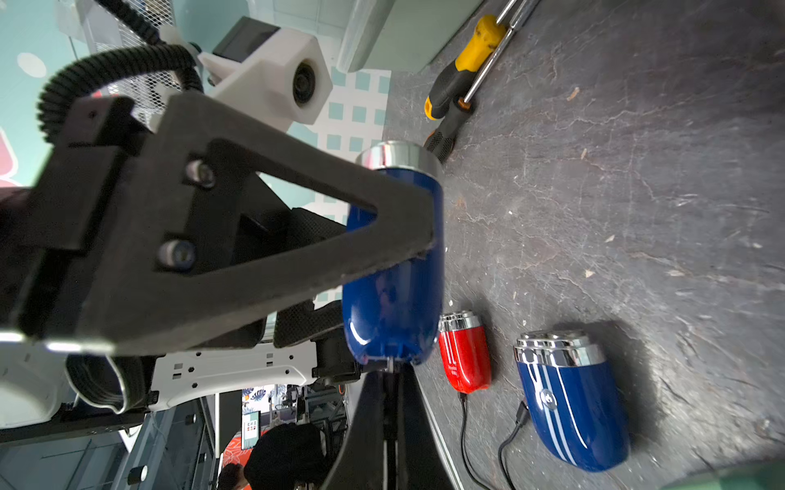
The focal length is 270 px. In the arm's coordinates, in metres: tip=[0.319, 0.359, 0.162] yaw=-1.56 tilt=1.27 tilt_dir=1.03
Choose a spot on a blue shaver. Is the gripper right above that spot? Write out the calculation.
Blue shaver: pixel (579, 417)
Spot straight below the gripper: (653, 347)
Gap right in the image ≈ -0.021 m
Gap up in the image ≈ -0.041 m
Image right, in the arm's axes = (cos(yaw), sin(yaw)) = (cos(-1.56), sin(-1.56)) = (0.011, -1.000)
Image up, in the arm's axes = (-sin(yaw), cos(yaw)) = (1.000, 0.011)
Move = gap right · image right + gap up · image up = -0.021 · (0.011, -1.000) + (-0.041) · (1.000, 0.011) = (-0.041, 0.021) m
Target = tip + move = (0.319, 0.359) + (-0.041, 0.021) = (0.278, 0.380) m
Length of the move = √((-0.041)² + 0.021²) = 0.046 m
Lined up (within 0.02 m)? 0.046 ≥ 0.02, so no
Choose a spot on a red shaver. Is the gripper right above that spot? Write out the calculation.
Red shaver: pixel (462, 330)
Spot straight below the gripper: (653, 347)
Gap right in the image ≈ -0.132 m
Gap up in the image ≈ -0.022 m, after correcting for the viewing angle (in raw pixels, the point is above the landing spot)
Image right, in the arm's axes = (cos(yaw), sin(yaw)) = (cos(-1.56), sin(-1.56)) = (0.011, -1.000)
Image up, in the arm's axes = (-sin(yaw), cos(yaw)) = (1.000, 0.011)
Move = gap right · image right + gap up · image up = -0.132 · (0.011, -1.000) + (-0.022) · (1.000, 0.011) = (-0.023, 0.132) m
Target = tip + move = (0.319, 0.359) + (-0.023, 0.132) = (0.296, 0.491) m
Length of the move = √((-0.023)² + 0.132²) = 0.134 m
Lined up (within 0.02 m)? 0.134 ≥ 0.02, so no
